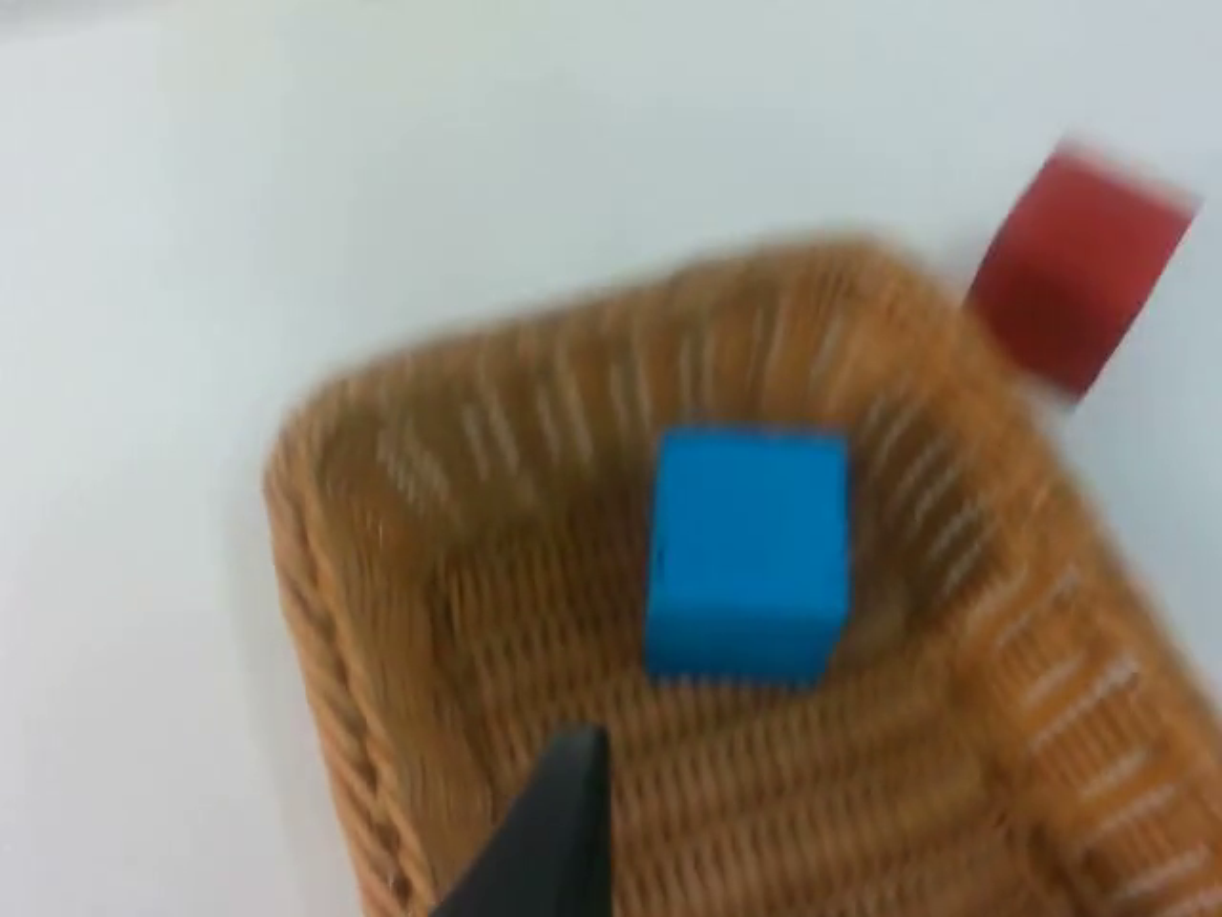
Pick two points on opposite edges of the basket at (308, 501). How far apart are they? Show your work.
Real size ≈ 21.0 cm
Opposite edges: (277, 576), (1129, 576)
Apparent size = 1129 − 277 = 852 px
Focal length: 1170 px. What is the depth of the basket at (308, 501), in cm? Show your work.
Distance from the camera = focal length × real size ÷ apparent size = 1170 × 21.0 ÷ 852 = 28.8 cm
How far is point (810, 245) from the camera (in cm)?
33.9
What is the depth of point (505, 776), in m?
0.319
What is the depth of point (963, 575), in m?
0.331
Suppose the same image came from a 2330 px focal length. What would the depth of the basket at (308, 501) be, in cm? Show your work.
Distance from the camera = focal length × real size ÷ apparent size = 2330 × 21.0 ÷ 852 = 57.4 cm
